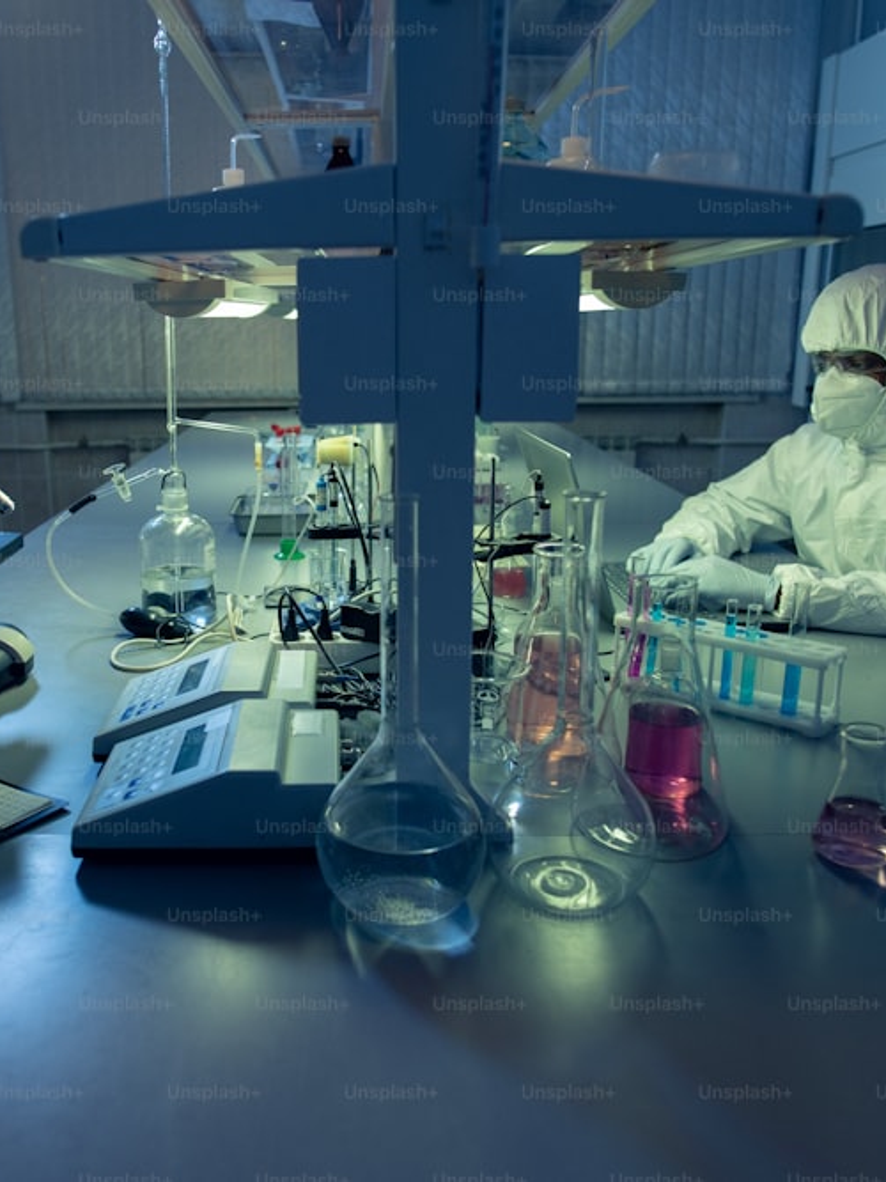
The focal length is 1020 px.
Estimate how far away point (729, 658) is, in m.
1.30
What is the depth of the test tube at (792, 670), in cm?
169.5
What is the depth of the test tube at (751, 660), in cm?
128.5
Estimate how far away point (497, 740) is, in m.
1.11
